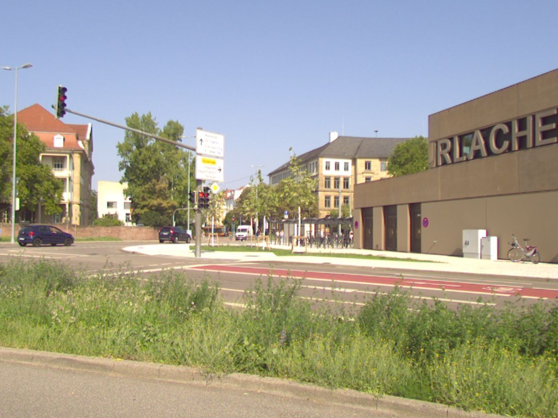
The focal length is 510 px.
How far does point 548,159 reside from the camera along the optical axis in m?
21.4

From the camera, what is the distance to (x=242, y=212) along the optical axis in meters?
46.4

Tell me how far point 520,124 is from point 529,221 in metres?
4.11

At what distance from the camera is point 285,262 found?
21.2m

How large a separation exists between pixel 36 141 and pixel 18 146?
9.67ft

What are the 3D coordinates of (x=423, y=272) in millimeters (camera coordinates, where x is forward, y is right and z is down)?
(17796, 4833, 2106)

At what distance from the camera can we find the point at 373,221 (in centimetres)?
3475

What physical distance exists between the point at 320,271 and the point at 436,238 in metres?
13.0

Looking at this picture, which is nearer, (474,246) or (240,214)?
(474,246)

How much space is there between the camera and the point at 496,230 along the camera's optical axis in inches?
946

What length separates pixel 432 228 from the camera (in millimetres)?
28537

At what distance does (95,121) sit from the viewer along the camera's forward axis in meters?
19.6

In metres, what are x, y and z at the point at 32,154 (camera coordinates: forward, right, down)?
(72.43, -36.31, -7.81)

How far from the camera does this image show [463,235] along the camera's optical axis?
25324mm

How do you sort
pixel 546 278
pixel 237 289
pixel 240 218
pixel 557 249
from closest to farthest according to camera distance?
pixel 237 289 → pixel 546 278 → pixel 557 249 → pixel 240 218

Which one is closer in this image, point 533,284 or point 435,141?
point 533,284

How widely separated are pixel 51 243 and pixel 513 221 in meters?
27.3

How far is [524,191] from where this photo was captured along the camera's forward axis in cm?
2257

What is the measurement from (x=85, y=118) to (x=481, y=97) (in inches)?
709

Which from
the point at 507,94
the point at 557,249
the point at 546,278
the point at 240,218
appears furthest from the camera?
the point at 240,218

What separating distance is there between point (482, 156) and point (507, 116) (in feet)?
20.7

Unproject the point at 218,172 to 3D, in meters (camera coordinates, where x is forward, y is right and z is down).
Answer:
(25.48, -3.08, -1.78)

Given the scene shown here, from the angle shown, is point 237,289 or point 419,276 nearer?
point 237,289
